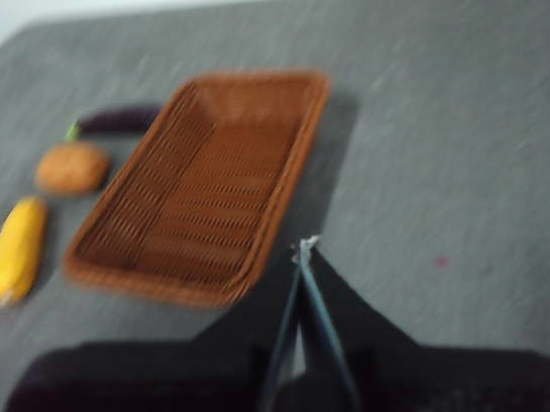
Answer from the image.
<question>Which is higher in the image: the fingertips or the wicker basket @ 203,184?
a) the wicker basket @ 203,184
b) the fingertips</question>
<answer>a)</answer>
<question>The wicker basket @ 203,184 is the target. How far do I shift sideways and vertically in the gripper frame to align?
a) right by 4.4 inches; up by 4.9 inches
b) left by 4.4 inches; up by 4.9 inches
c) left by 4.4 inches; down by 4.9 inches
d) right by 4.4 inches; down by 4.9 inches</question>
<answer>c)</answer>
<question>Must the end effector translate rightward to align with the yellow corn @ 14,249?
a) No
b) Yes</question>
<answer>a)</answer>
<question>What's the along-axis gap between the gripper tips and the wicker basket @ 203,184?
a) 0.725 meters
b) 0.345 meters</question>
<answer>b)</answer>
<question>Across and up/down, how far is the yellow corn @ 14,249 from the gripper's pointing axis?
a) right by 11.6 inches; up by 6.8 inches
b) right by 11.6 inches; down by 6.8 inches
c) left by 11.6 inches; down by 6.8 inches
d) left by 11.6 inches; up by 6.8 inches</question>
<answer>c)</answer>
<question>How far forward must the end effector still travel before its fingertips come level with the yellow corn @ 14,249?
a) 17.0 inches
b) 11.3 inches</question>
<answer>b)</answer>
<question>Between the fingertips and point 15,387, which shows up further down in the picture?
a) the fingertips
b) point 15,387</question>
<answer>b)</answer>
